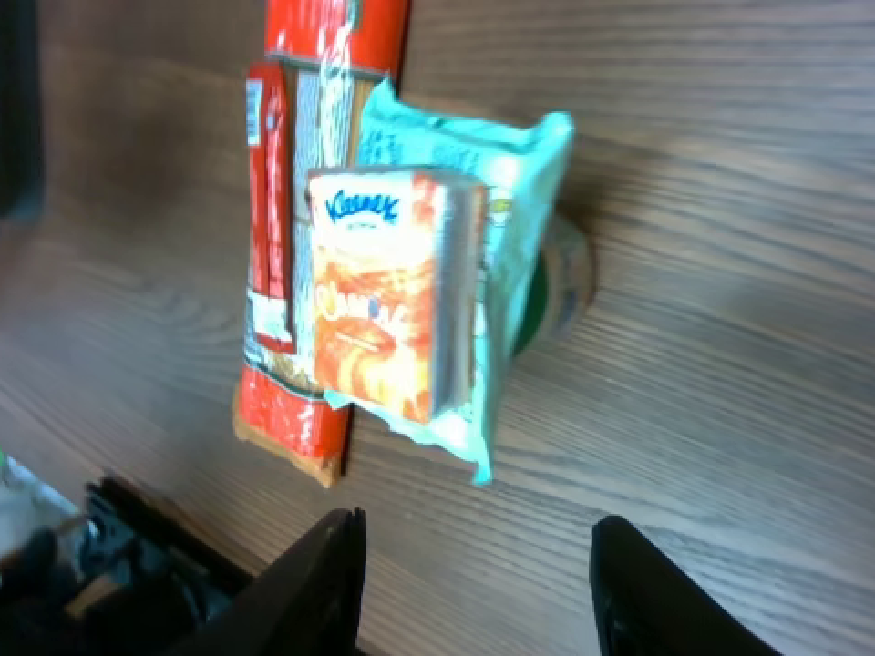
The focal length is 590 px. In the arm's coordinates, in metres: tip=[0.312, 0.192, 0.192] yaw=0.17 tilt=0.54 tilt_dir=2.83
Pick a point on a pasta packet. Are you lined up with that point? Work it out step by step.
Pasta packet: at (292, 237)
Where the gripper would land: (685, 330)
Gap right in the image ~ -0.208 m
Gap up in the image ~ 0.038 m
Image right, in the arm's axes = (cos(yaw), sin(yaw)) = (cos(0.17), sin(0.17)) = (0.986, 0.169)
Image up, in the arm's axes = (-sin(yaw), cos(yaw)) = (-0.169, 0.986)
Move = gap right * image right + gap up * image up = -0.208 * (0.986, 0.169) + 0.038 * (-0.169, 0.986) = (-0.212, 0.002) m
Goal = tip + move = (0.312, 0.192) + (-0.212, 0.002) = (0.100, 0.194) m
Length of the move = sqrt((-0.212)**2 + 0.002**2) = 0.212 m
Lined up (within 0.02 m)? 0.212 >= 0.02, so no
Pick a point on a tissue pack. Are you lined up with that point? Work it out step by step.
Tissue pack: at (420, 301)
Where the gripper would land: (685, 330)
Gap right in the image ~ -0.052 m
Gap up in the image ~ 0.026 m
Image right, in the arm's axes = (cos(yaw), sin(yaw)) = (cos(0.17), sin(0.17)) = (0.986, 0.169)
Image up, in the arm's axes = (-sin(yaw), cos(yaw)) = (-0.169, 0.986)
Move = gap right * image right + gap up * image up = -0.052 * (0.986, 0.169) + 0.026 * (-0.169, 0.986) = (-0.056, 0.017) m
Goal = tip + move = (0.312, 0.192) + (-0.056, 0.017) = (0.256, 0.209) m
Length of the move = sqrt((-0.056)**2 + 0.017**2) = 0.059 m
Lined up (within 0.02 m)? 0.059 >= 0.02, so no
